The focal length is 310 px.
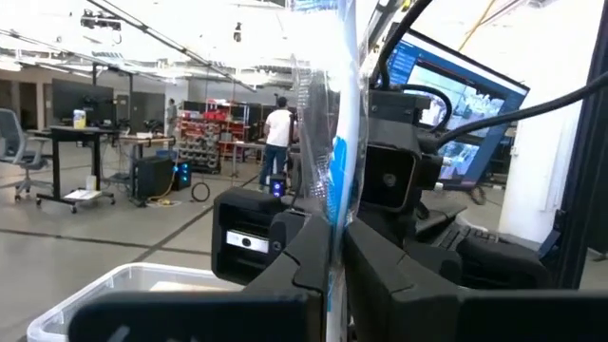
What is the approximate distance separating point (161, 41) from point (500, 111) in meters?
5.051

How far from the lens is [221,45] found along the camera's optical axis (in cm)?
503.4

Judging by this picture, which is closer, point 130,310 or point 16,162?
point 130,310

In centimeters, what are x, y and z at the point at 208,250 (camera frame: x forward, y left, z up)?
(283.1, 90.6, -70.5)

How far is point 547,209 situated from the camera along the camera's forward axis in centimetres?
329.4

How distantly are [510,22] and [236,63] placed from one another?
3.909m

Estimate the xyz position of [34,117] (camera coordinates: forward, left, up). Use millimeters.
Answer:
(4602, 4116, 856)

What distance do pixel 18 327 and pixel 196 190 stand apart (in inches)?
117.06

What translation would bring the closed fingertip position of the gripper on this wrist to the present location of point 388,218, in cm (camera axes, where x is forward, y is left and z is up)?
(8.1, -4.0, -0.9)

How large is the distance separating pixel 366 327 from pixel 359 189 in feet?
0.156

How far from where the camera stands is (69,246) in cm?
259.1

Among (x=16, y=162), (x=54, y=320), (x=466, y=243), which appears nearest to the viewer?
(x=466, y=243)

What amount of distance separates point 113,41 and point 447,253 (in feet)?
19.363

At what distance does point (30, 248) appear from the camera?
8.151 feet

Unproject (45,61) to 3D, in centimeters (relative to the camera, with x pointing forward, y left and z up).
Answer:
(455.6, 391.7, 168.7)

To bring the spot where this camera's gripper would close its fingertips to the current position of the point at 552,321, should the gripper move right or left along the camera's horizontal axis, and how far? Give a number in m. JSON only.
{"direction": "right", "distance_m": 0.019}

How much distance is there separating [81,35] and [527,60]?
6.027m

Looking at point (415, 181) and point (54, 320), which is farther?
point (54, 320)

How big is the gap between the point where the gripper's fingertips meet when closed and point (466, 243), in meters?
0.104

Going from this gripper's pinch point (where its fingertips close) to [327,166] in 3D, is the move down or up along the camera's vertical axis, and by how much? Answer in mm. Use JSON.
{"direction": "up", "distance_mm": 22}

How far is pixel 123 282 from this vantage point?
46.8cm

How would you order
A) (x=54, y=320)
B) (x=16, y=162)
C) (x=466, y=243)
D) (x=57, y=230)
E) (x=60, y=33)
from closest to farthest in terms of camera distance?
1. (x=466, y=243)
2. (x=54, y=320)
3. (x=57, y=230)
4. (x=16, y=162)
5. (x=60, y=33)

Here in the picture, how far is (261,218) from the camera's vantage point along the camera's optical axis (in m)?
0.191

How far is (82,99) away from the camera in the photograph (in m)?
3.368

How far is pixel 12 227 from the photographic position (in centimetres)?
280.8

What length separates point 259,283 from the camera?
0.203ft

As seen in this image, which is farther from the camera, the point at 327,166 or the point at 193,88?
the point at 193,88
